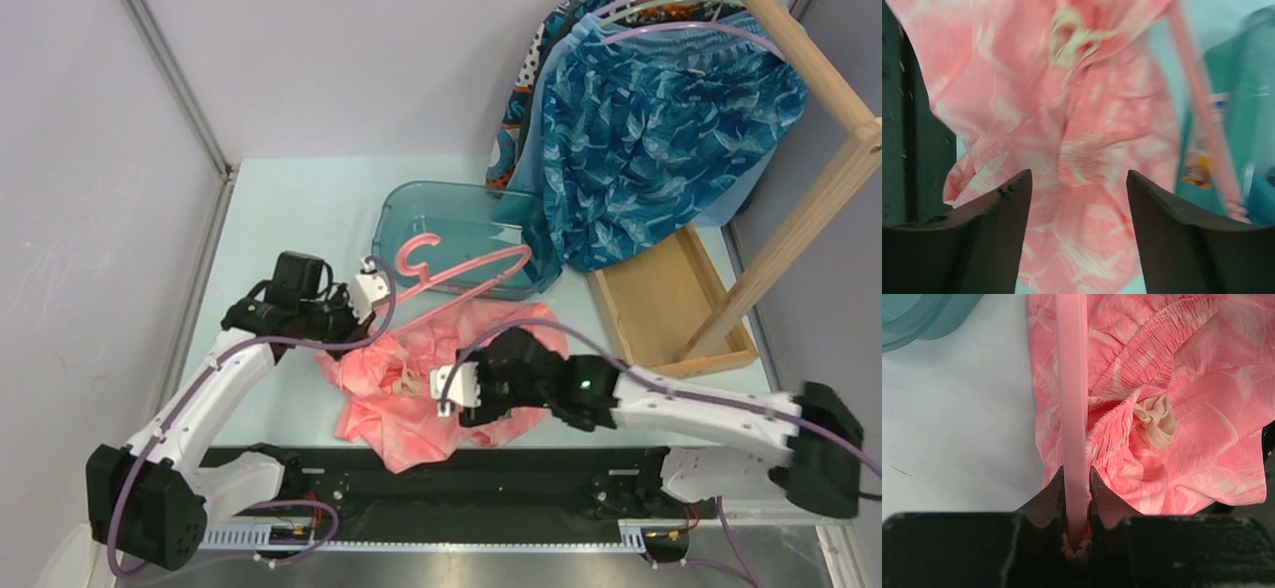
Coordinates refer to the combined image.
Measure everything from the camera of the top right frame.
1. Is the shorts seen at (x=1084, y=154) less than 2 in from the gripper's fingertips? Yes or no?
No.
